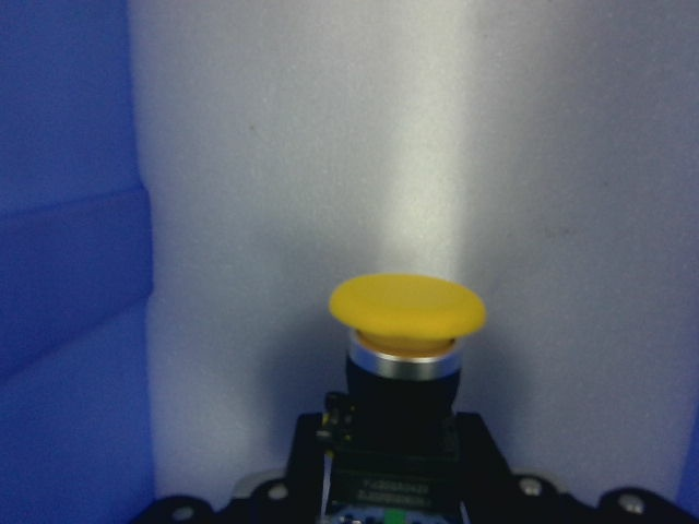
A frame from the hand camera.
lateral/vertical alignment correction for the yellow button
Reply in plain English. The offset is 0 inches to the right and 2 inches up.
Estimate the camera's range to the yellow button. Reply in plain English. It's roughly 6 inches from the lens.
